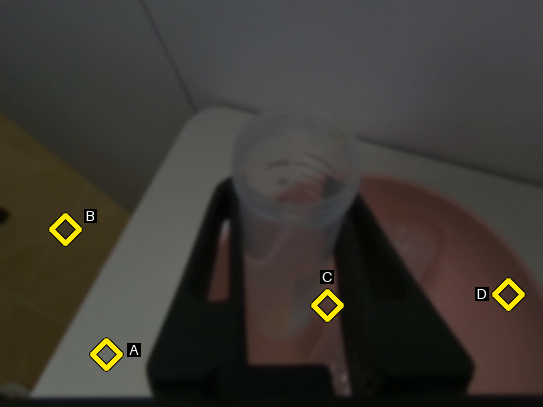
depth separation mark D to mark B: 1013 mm
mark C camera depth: 217 mm
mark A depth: 239 mm
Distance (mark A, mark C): 151 mm
